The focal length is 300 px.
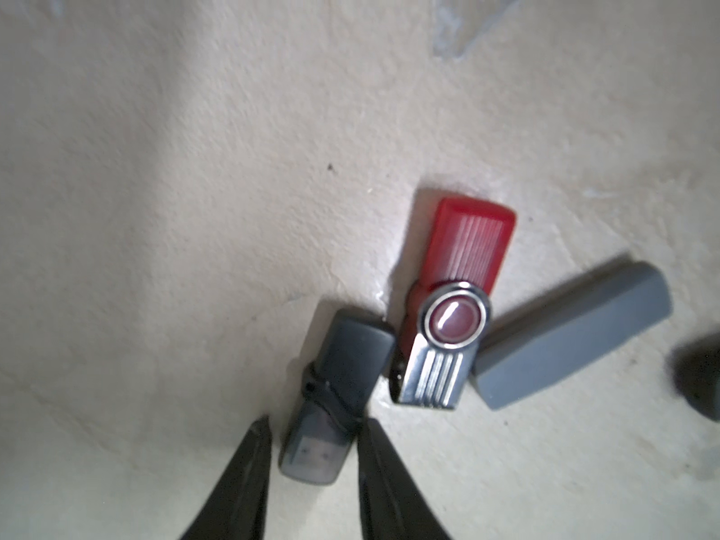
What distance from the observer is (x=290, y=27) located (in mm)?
58

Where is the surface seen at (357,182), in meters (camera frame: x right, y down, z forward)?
(-0.001, -0.019, 0.070)

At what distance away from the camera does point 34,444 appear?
7.4cm

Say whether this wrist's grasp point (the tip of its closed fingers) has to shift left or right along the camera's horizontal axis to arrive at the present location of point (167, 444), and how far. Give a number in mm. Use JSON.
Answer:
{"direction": "left", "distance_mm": 42}

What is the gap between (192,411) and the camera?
0.079 m

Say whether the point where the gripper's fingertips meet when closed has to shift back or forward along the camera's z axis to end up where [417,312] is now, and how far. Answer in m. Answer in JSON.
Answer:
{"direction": "back", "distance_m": 0.018}

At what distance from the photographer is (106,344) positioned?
0.070 meters

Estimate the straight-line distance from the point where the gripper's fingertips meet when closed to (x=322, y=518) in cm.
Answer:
2.7

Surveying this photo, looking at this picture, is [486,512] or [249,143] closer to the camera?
[249,143]

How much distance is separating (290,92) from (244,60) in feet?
0.035

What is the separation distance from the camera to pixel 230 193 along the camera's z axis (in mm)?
65

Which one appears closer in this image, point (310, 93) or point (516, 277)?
point (310, 93)

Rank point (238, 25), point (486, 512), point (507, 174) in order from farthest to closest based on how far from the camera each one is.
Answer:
point (486, 512)
point (507, 174)
point (238, 25)

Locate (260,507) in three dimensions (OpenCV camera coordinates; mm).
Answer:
(-27, 59, 79)

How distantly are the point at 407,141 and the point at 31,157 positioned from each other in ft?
0.267

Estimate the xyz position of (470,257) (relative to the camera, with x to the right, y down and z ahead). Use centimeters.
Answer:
(2.6, -0.3, 7.6)

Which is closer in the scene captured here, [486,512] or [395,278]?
[395,278]

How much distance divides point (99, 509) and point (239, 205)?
0.330 ft

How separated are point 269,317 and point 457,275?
0.156 feet

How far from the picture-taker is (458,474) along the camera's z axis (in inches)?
4.16

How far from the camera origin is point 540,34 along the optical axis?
6.9 cm

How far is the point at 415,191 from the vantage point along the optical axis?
0.073m

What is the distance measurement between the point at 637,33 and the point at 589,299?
57 millimetres

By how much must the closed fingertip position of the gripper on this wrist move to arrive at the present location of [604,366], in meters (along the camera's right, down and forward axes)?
(0.085, -0.021, 0.006)

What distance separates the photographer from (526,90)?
0.072m

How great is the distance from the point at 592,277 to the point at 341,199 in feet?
0.233

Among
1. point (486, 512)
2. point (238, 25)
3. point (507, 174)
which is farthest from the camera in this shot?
point (486, 512)
